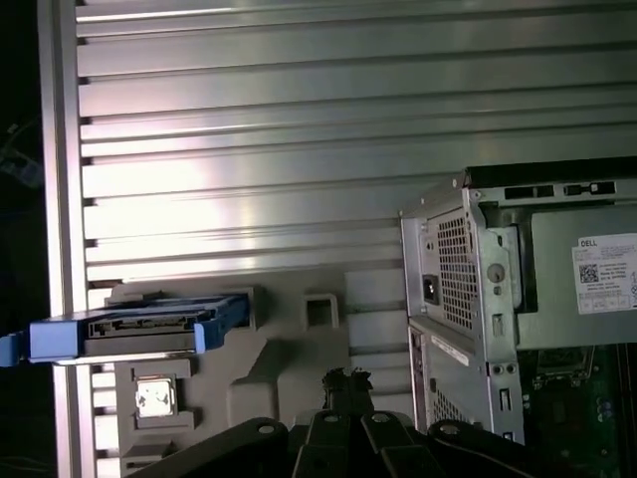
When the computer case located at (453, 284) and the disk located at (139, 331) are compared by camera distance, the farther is the computer case.
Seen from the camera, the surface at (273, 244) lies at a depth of 37.6 centimetres.
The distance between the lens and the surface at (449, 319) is 29.5 centimetres.
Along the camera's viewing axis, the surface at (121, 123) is 37.9 centimetres out.
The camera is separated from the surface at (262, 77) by 38.3 centimetres.
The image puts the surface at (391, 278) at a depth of 37.5 centimetres.
